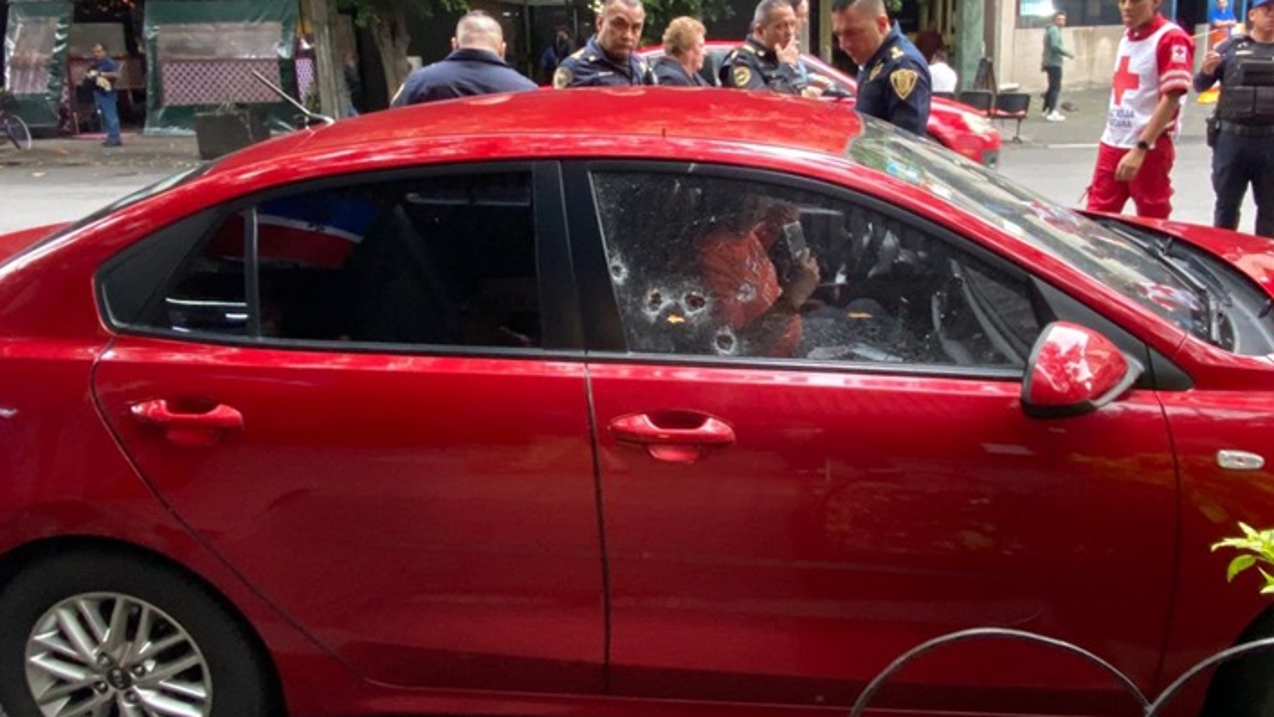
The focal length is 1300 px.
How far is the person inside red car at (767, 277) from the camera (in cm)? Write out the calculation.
Endpoints: (760, 196), (760, 355)
Actual size ~ 34.7 cm
Apparent size = 355 - 196 = 159 px
Depth = focal length * actual size / apparent size = 1300 * 34.7 / 159 = 283.7 cm
